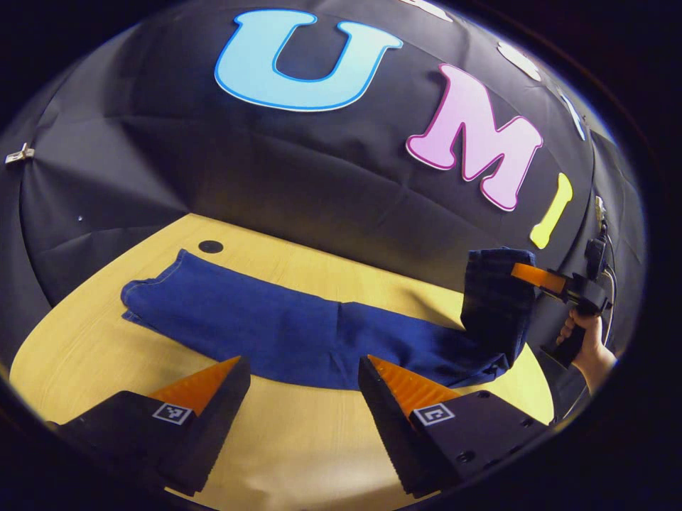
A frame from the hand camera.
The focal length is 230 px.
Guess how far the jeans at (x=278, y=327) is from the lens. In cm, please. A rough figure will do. 30 cm
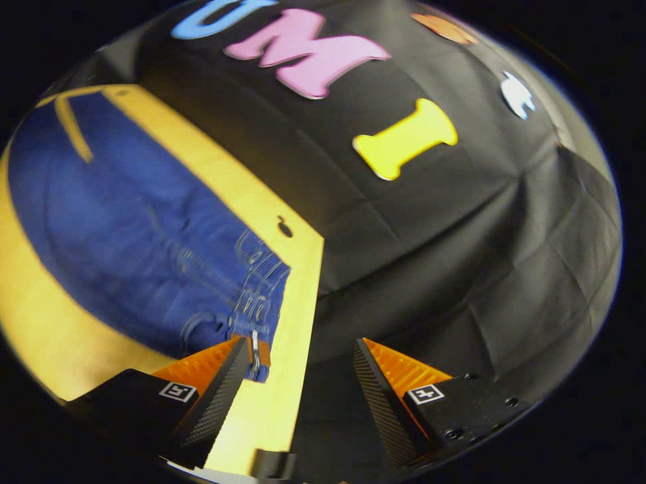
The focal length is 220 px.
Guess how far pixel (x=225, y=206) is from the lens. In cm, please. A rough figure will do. 41 cm
